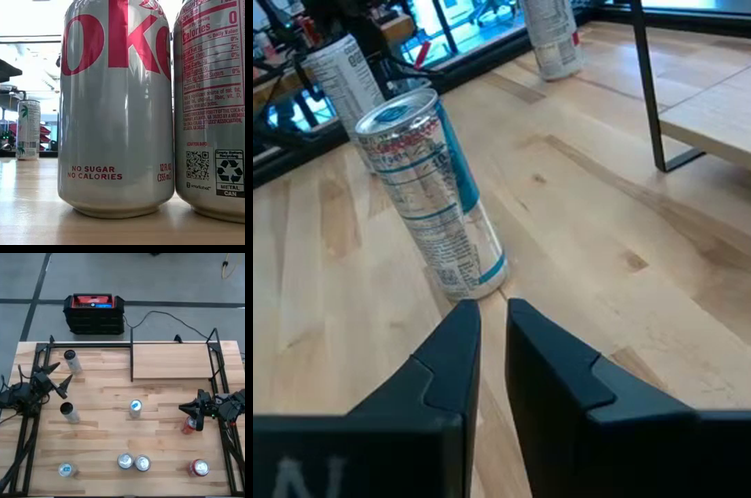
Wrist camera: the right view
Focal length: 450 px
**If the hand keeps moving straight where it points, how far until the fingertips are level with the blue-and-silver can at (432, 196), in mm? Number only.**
162

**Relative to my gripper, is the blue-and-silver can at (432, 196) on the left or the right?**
left

